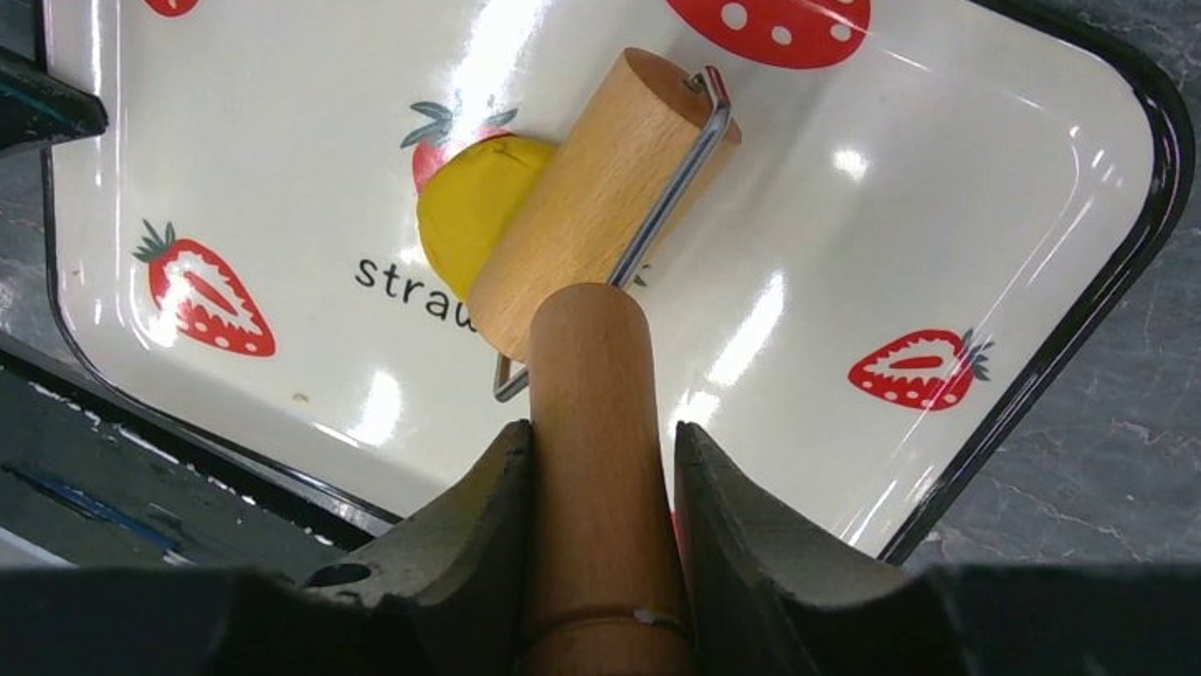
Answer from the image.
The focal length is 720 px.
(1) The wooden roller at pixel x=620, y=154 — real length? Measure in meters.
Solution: 0.096 m.
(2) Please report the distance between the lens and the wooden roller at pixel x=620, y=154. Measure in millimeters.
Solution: It's 182 mm away.
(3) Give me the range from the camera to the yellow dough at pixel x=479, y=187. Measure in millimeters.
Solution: Roughly 239 mm from the viewpoint.
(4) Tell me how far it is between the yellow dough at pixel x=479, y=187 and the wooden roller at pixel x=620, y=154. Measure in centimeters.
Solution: Roughly 7.4 cm in a straight line.
